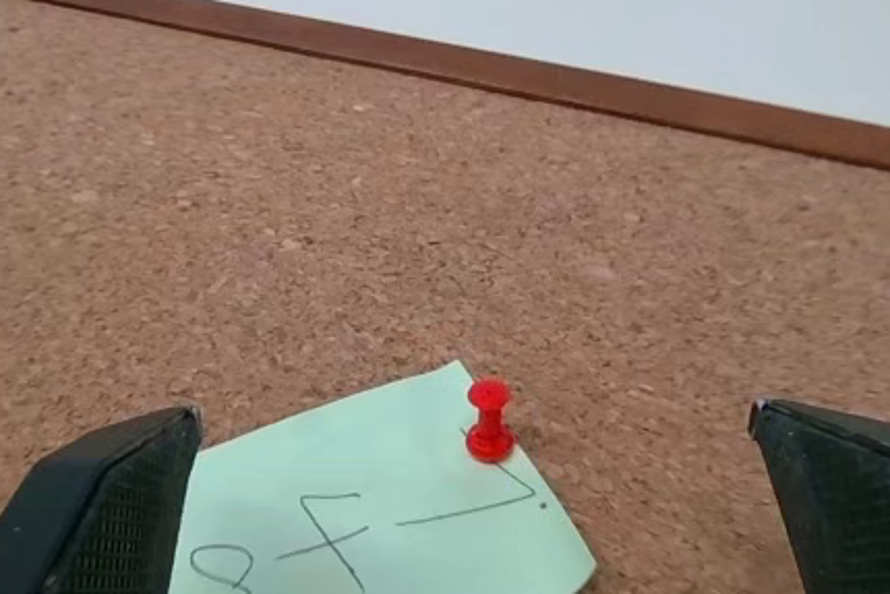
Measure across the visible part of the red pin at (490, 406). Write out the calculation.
Actual size ≈ 1.5 cm
Edge pixels: (490, 377), (490, 462)
Size in pixels = 462 - 377 = 85 px
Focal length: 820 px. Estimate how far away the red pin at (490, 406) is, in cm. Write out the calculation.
Distance from the camera = focal length × actual size / size in pixels = 820 × 1.5 / 85 = 14.5 cm
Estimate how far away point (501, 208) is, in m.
0.188
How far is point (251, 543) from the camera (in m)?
0.130
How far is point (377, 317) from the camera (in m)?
0.164
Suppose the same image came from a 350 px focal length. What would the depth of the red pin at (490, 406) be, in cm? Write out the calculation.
Distance from the camera = focal length × actual size / size in pixels = 350 × 1.5 / 85 = 6.2 cm
